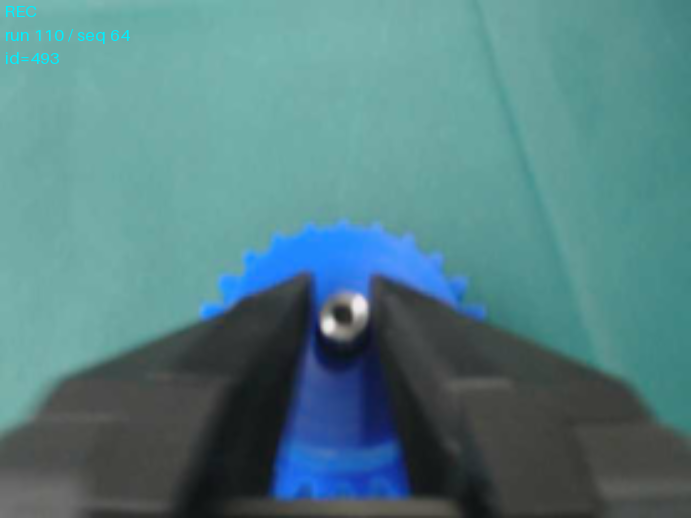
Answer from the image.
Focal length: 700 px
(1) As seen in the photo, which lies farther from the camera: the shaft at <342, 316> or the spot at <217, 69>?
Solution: The spot at <217, 69>
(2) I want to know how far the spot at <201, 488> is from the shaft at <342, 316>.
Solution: 8.3 cm
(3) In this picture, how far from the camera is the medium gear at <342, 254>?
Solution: 17.9 cm
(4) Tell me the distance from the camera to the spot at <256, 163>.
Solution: 24.4 cm
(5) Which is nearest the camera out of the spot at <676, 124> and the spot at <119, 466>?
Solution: The spot at <119, 466>
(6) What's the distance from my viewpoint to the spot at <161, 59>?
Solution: 26.5 cm
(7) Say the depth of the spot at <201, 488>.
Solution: 7.7 cm
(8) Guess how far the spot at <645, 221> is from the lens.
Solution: 23.4 cm
